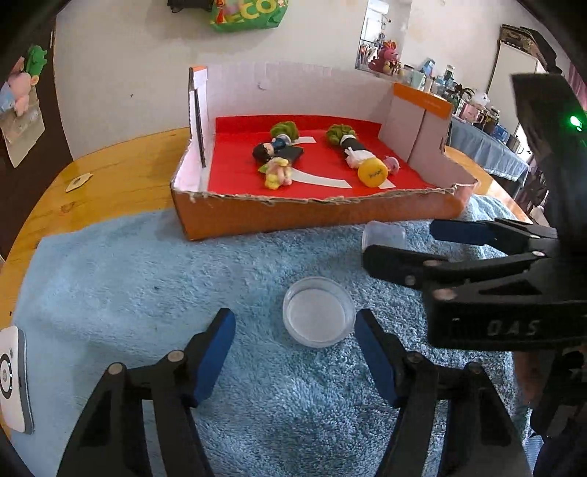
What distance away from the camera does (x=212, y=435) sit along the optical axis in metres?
0.077

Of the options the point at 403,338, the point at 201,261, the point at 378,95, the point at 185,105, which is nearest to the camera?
the point at 403,338

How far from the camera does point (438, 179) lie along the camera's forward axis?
225mm

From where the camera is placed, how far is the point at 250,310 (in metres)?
0.123

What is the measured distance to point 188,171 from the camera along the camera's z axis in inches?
5.89

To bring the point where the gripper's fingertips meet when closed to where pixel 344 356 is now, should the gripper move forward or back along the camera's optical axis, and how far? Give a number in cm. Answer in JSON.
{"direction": "back", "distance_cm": 1.9}

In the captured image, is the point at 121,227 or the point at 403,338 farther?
the point at 121,227

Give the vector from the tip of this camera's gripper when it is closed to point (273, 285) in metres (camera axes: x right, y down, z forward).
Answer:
(-0.013, -0.016, 0.004)

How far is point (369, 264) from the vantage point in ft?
0.394

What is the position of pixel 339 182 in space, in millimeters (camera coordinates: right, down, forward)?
(45, -72, 212)

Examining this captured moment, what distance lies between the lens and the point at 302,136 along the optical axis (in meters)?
0.285

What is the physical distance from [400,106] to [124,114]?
4.272ft

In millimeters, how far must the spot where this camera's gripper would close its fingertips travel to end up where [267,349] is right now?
29

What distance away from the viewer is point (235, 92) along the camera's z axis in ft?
0.754

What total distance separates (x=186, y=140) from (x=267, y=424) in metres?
0.353

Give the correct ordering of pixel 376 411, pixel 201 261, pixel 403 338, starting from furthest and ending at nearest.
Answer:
pixel 201 261 → pixel 403 338 → pixel 376 411

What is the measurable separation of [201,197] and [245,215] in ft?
0.100

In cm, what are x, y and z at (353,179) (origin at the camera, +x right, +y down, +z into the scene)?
(6.2, -7.7, 21.9)

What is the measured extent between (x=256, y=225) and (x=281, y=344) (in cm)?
7.7

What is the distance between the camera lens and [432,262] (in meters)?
0.084

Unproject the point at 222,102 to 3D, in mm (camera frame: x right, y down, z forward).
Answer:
(-94, -198, 235)

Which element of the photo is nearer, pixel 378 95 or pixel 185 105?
pixel 378 95

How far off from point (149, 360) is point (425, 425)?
128 mm

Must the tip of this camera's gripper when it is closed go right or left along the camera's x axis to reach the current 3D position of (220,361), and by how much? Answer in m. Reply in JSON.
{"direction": "left", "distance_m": 0.032}

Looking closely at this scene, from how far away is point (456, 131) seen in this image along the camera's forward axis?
60.8cm

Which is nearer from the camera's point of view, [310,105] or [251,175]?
[251,175]
